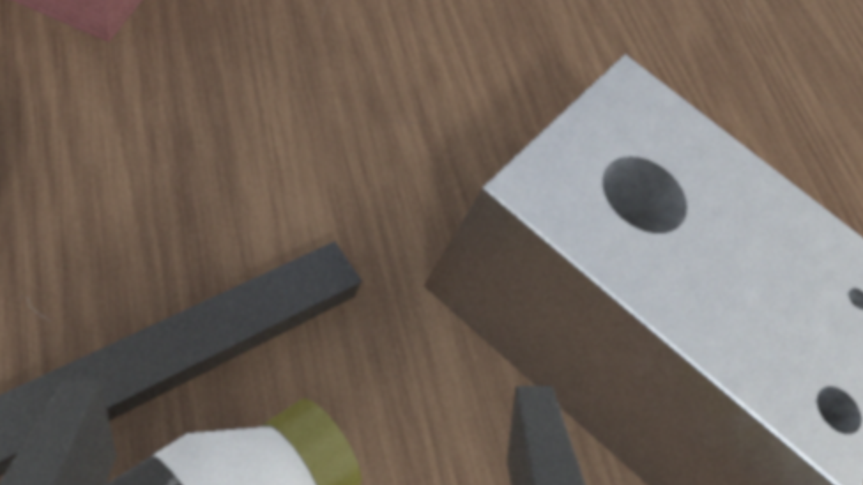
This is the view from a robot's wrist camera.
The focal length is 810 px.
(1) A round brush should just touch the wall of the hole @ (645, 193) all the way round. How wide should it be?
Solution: 29 mm
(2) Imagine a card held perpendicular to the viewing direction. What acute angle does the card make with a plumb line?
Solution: 55°
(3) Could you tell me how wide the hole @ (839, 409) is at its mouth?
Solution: 14 mm
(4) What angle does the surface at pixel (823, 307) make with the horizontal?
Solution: 0°
